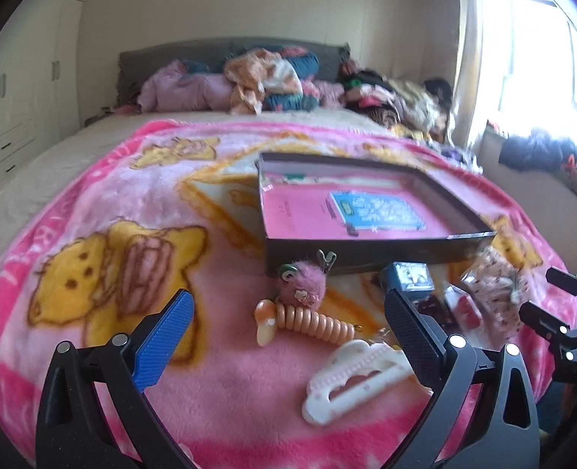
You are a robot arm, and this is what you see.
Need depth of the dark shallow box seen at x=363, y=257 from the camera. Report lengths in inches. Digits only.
7.6

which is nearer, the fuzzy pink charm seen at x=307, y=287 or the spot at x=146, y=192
fuzzy pink charm seen at x=307, y=287

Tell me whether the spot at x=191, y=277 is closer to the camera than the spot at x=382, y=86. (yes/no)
Yes.

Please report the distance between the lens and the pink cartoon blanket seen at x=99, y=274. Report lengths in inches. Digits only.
6.6

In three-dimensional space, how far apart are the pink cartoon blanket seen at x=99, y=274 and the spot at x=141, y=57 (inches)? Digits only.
89.8

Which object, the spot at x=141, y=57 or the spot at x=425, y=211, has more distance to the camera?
spot at x=141, y=57

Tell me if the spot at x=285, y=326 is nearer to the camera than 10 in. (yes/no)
Yes.

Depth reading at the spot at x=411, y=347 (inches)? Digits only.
3.0

